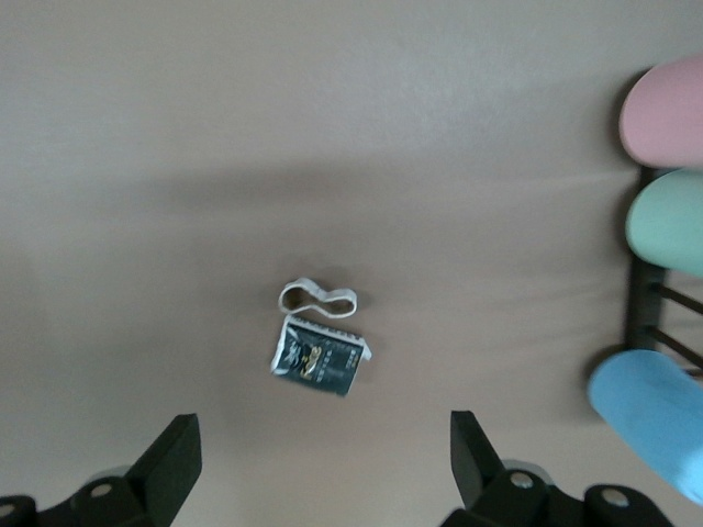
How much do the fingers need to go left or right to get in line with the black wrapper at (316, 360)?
Around 0.8 inches to the left.
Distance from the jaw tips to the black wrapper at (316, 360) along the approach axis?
Something like 8.2 inches.
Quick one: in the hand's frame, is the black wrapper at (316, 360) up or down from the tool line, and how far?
It's 1.9 inches down in the gripper's frame.
